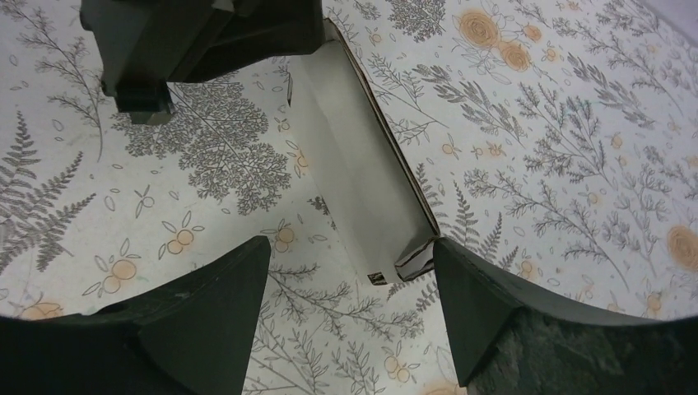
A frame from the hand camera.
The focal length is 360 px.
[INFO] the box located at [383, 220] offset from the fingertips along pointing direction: 0.7 inches
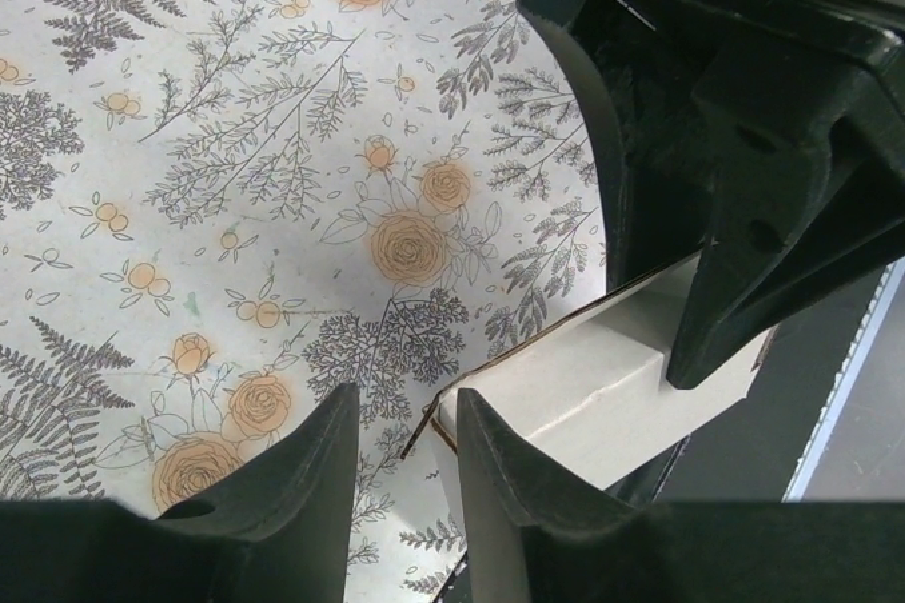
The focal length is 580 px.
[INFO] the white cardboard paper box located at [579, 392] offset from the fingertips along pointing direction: 0.4 inches
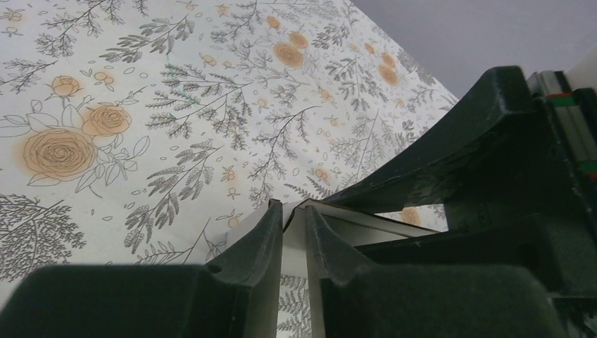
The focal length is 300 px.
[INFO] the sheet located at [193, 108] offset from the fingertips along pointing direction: 5.4 inches
